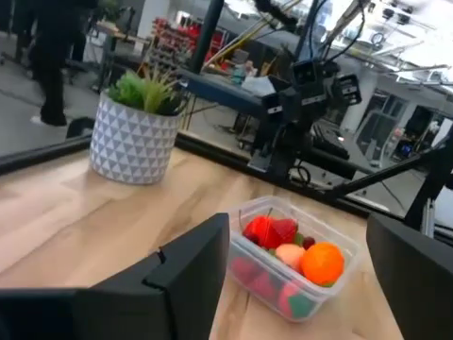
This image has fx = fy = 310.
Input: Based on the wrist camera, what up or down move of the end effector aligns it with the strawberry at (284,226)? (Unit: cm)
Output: 14.0 centimetres down relative to the gripper axis.
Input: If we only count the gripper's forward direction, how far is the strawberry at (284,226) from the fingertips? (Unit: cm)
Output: Looks like 24.5 centimetres.
